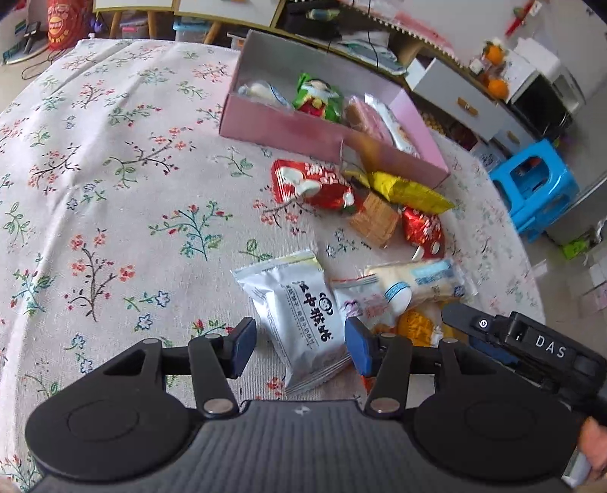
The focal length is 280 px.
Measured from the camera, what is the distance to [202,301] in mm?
162

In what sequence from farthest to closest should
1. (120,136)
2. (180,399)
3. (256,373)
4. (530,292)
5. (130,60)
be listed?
(530,292)
(130,60)
(120,136)
(256,373)
(180,399)

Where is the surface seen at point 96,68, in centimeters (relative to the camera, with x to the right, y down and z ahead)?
(-25.4, -23.5, 21.8)

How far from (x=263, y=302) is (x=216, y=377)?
0.310 feet

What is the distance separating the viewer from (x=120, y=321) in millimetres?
136

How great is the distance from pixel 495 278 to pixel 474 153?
1.23 metres

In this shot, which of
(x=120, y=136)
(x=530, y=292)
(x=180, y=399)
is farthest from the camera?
(x=530, y=292)

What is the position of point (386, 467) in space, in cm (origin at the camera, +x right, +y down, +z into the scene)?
(1.6, 3.9, 4.0)

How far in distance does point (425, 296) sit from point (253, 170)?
174mm

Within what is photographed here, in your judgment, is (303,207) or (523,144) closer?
(303,207)

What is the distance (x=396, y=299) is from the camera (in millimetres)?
200

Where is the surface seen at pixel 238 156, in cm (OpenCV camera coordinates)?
(-5.3, -8.6, 22.6)

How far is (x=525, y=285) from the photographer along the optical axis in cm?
32.9

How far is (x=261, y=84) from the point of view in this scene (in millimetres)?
211

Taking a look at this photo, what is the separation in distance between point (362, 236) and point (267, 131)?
12.3cm

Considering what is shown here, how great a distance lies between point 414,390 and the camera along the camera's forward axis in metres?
0.19

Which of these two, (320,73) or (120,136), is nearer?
(120,136)

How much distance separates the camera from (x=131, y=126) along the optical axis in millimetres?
198

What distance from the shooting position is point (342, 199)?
22.3 cm

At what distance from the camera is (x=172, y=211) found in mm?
180

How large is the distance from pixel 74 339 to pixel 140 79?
0.27 m

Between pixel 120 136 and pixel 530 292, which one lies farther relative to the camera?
pixel 530 292

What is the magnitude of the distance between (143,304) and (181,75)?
0.27m
